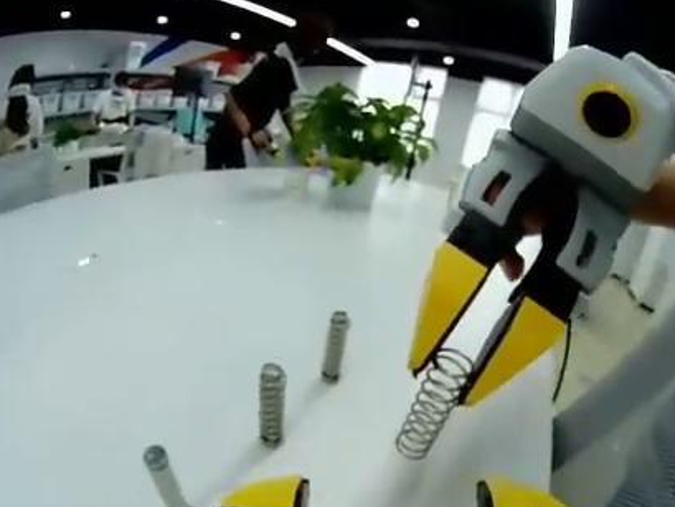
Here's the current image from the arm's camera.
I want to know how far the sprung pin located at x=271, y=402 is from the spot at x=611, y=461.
Roughly 261 millimeters
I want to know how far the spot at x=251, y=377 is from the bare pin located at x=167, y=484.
Roughly 140 millimeters
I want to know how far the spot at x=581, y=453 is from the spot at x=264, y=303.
Roughly 346 millimeters
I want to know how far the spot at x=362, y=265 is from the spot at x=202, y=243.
Roughly 254 millimeters
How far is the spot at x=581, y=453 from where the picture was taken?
Roughly 205 millimeters
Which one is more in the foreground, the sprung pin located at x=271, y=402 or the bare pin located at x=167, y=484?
The bare pin
